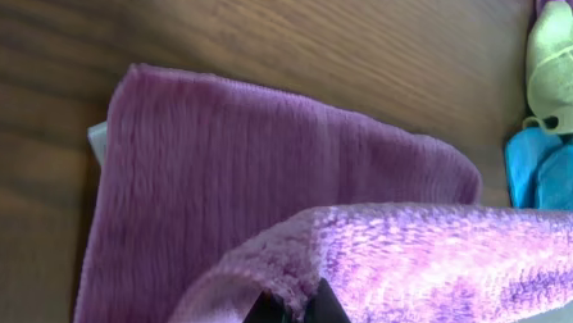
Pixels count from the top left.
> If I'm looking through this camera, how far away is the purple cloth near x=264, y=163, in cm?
Approx. 19.5 centimetres.
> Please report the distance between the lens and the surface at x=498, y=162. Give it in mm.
Approx. 425 millimetres.
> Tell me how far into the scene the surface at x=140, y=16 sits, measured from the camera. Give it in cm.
Approx. 16.4 centimetres.
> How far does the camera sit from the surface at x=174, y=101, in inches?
Approx. 6.5 inches.
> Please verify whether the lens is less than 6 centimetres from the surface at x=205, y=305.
No.
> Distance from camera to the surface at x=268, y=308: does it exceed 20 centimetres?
No.
